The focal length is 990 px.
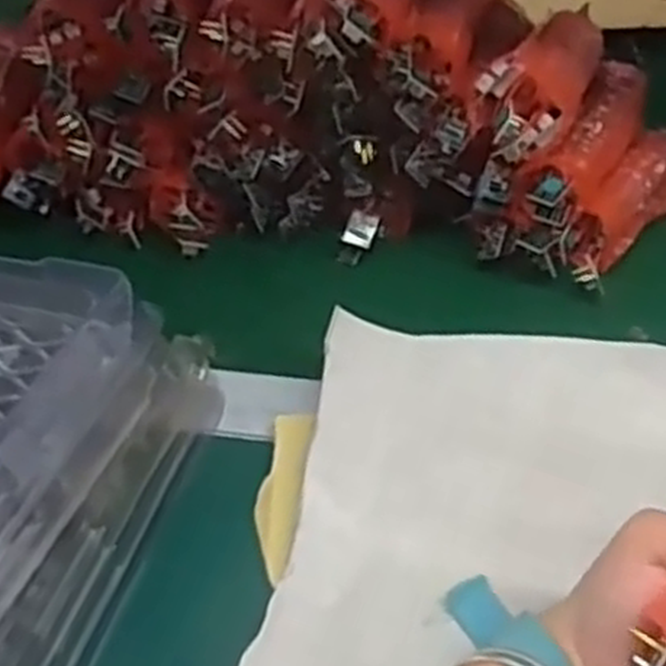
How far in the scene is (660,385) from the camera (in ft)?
1.49

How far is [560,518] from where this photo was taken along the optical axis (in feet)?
1.43

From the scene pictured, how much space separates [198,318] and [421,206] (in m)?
0.15

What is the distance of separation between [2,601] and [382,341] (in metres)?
0.20

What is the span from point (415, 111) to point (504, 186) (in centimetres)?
6.8

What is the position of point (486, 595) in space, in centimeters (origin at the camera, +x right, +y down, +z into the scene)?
(6.4, 11.0, 40.5)

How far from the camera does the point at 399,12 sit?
493 millimetres

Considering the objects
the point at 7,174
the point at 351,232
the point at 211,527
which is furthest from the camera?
the point at 7,174

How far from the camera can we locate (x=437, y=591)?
0.42 m

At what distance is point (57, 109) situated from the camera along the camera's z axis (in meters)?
0.60

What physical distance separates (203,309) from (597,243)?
0.789 ft

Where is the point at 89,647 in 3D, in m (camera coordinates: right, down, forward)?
(-0.099, 0.131, 0.425)

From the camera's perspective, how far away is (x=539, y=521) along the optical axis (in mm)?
434

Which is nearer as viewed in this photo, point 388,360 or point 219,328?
point 388,360

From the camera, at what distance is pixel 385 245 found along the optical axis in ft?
1.95

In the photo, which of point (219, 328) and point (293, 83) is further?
point (219, 328)

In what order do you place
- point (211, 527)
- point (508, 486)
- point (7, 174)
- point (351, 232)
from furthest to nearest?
point (7, 174)
point (351, 232)
point (211, 527)
point (508, 486)

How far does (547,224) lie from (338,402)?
152mm

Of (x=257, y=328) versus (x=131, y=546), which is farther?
(x=257, y=328)

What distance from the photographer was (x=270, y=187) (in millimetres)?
591

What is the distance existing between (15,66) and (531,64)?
1.065ft

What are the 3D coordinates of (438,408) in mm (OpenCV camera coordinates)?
(51, 36, 466)

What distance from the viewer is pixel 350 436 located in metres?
0.46
